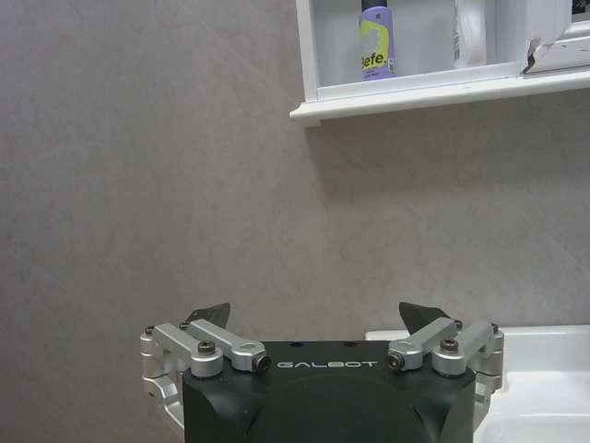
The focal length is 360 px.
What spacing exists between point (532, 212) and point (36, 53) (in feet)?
2.966

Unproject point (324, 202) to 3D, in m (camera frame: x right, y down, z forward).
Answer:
(0.044, -0.041, 0.620)

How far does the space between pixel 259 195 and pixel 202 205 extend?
0.109 meters

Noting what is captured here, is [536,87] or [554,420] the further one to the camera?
[554,420]

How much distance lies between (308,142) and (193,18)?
28.2cm

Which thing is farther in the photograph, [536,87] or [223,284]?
[223,284]

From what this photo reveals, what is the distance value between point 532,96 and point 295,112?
1.192 ft

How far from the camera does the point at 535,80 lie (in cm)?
43.6

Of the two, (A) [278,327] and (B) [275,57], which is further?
(A) [278,327]

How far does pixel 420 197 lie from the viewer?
0.594m

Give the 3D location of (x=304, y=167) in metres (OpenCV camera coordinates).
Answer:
(0.011, -0.100, 0.613)

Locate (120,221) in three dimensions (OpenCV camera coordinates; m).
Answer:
(-0.340, -0.009, 0.691)

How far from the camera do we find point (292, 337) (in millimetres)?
680

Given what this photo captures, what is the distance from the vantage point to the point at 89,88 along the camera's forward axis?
0.651 meters

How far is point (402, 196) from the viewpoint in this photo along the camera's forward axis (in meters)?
0.598

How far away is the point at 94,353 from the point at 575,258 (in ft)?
3.017

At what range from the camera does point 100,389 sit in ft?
2.540

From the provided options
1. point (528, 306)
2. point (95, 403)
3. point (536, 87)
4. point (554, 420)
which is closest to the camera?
point (536, 87)

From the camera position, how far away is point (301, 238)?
2.093 feet

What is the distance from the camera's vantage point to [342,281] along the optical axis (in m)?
0.642

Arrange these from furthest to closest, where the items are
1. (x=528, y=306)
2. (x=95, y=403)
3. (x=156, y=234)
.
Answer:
(x=95, y=403) → (x=156, y=234) → (x=528, y=306)

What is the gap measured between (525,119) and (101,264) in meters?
0.792

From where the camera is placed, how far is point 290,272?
0.654m
